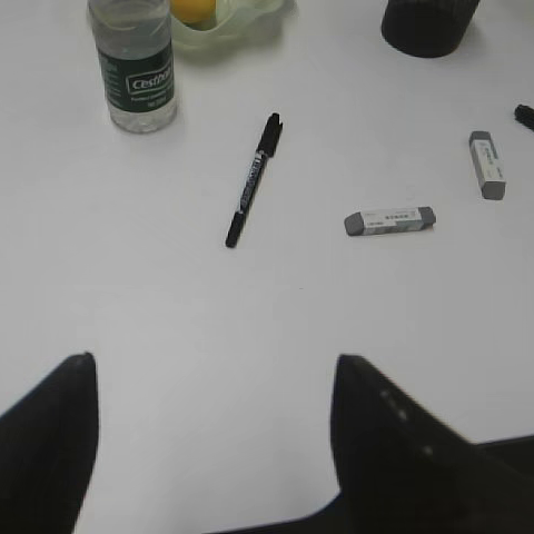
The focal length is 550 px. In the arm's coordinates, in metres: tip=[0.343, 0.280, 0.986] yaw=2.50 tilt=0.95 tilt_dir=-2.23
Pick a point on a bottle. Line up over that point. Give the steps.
Bottle: at (130, 28)
Where the gripper would land: (195, 525)
Gap right in the picture ≈ -0.051 m
Gap up in the picture ≈ 0.302 m
Picture right, in the arm's axes = (cos(yaw), sin(yaw)) = (cos(2.50), sin(2.50)) = (-0.801, 0.598)
Picture up, in the arm's axes = (-sin(yaw), cos(yaw)) = (-0.598, -0.801)
Move = gap right * picture right + gap up * picture up = -0.051 * (-0.801, 0.598) + 0.302 * (-0.598, -0.801) = (-0.140, -0.272) m
Goal = tip + move = (0.343, 0.280) + (-0.140, -0.272) = (0.203, 0.008) m
Length of the move = sqrt((-0.140)^2 + (-0.272)^2) = 0.306 m
Lined up before moving (within 0.02 m)? 0.306 >= 0.02, so no
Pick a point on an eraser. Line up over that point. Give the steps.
Eraser: at (484, 155)
Where the gripper would land: (195, 525)
Gap right in the picture ≈ 0.229 m
Gap up in the picture ≈ 0.270 m
Picture right, in the arm's axes = (cos(yaw), sin(yaw)) = (cos(2.50), sin(2.50)) = (-0.801, 0.598)
Picture up, in the arm's axes = (-sin(yaw), cos(yaw)) = (-0.598, -0.801)
Move = gap right * picture right + gap up * picture up = 0.229 * (-0.801, 0.598) + 0.270 * (-0.598, -0.801) = (-0.345, -0.079) m
Goal = tip + move = (0.343, 0.280) + (-0.345, -0.079) = (-0.002, 0.201) m
Length of the move = sqrt((-0.345)^2 + (-0.079)^2) = 0.354 m
Lined up before moving (within 0.02 m)? 0.354 >= 0.02, so no
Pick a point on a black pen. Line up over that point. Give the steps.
Black pen: at (274, 127)
Where the gripper would land: (195, 525)
Gap right in the picture ≈ 0.063 m
Gap up in the picture ≈ 0.300 m
Picture right, in the arm's axes = (cos(yaw), sin(yaw)) = (cos(2.50), sin(2.50)) = (-0.801, 0.598)
Picture up, in the arm's axes = (-sin(yaw), cos(yaw)) = (-0.598, -0.801)
Move = gap right * picture right + gap up * picture up = 0.063 * (-0.801, 0.598) + 0.300 * (-0.598, -0.801) = (-0.230, -0.203) m
Goal = tip + move = (0.343, 0.280) + (-0.230, -0.203) = (0.113, 0.077) m
Length of the move = sqrt((-0.230)^2 + (-0.203)^2) = 0.307 m
Lined up before moving (within 0.02 m)? 0.307 >= 0.02, so no
